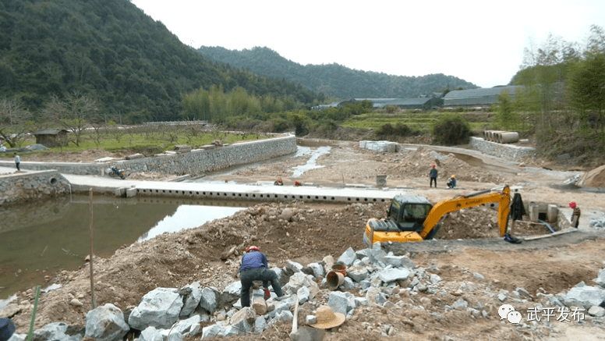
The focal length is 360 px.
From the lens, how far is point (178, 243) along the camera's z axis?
33.1 feet

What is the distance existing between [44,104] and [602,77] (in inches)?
2503

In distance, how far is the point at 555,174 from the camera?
2184cm

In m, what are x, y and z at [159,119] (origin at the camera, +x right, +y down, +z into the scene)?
(-29.29, -10.38, 74.00)

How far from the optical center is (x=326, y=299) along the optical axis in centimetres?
611

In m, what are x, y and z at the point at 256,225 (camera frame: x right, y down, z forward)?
(-1.51, 1.81, 11.98)

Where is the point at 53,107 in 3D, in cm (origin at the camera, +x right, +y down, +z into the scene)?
(-2455, -622, 3562)

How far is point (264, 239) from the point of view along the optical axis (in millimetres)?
11164

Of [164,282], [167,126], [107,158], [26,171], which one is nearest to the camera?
[164,282]

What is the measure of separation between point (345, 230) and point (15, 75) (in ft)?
212

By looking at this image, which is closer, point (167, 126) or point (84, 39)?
point (167, 126)

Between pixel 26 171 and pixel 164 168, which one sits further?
pixel 164 168

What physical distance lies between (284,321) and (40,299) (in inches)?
219

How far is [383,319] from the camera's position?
5258 millimetres

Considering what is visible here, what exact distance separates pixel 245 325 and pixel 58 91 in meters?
68.1

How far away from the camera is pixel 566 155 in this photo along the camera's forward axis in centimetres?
2473

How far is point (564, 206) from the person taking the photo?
13.6m

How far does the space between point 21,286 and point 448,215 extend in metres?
12.2

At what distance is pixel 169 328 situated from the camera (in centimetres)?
586

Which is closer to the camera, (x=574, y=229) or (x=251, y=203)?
(x=574, y=229)

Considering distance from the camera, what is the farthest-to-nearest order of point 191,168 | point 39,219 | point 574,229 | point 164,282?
1. point 191,168
2. point 39,219
3. point 574,229
4. point 164,282

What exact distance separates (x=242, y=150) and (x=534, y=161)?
80.7 feet

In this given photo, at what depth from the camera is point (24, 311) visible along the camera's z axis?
7059 millimetres
